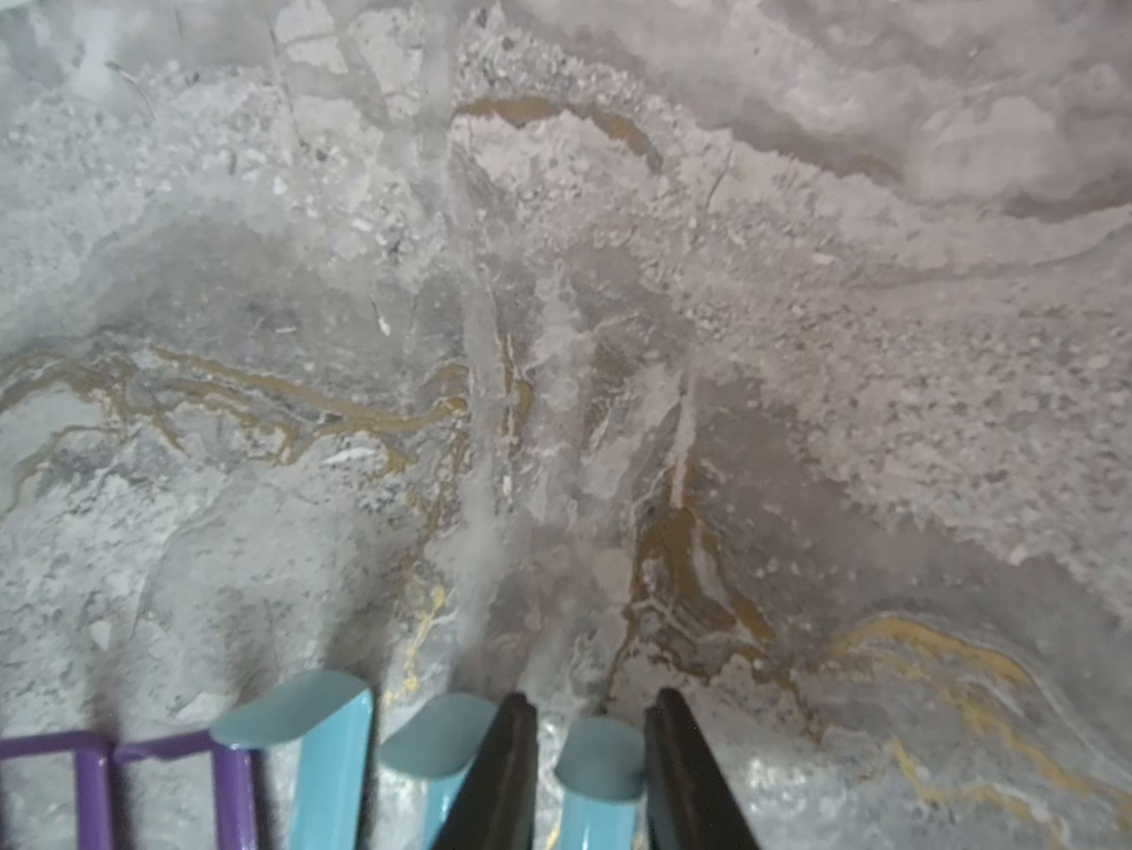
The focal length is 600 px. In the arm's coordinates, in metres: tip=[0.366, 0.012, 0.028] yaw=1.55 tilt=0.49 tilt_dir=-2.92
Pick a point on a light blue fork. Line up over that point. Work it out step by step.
Light blue fork: at (593, 814)
Going straight down, the gripper lands at: (613, 670)
Gap right in the image: about -0.003 m
Gap up in the image: about -0.024 m
Image right, in the arm's axes = (cos(yaw), sin(yaw)) = (cos(1.55), sin(1.55)) = (0.021, 1.000)
Image up, in the arm's axes = (-sin(yaw), cos(yaw)) = (-1.000, 0.021)
Move = gap right * image right + gap up * image up = -0.003 * (0.021, 1.000) + (-0.024) * (-1.000, 0.021) = (0.024, -0.004) m
Goal = tip + move = (0.366, 0.012) + (0.024, -0.004) = (0.390, 0.008) m
Length of the move = sqrt(0.024^2 + (-0.004)^2) = 0.024 m
Lined up to begin with (within 0.02 m)? 0.024 >= 0.02, so no
